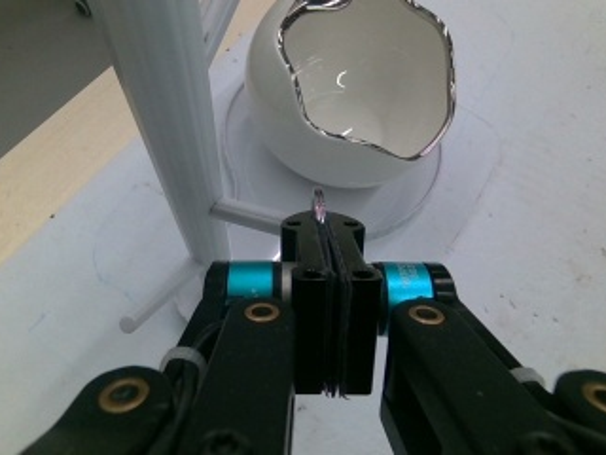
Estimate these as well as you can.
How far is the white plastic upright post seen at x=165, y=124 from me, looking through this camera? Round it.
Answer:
10 centimetres
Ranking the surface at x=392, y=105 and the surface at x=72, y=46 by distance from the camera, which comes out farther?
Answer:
the surface at x=72, y=46
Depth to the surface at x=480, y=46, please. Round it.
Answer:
39 centimetres
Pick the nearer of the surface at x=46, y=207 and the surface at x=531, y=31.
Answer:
the surface at x=46, y=207
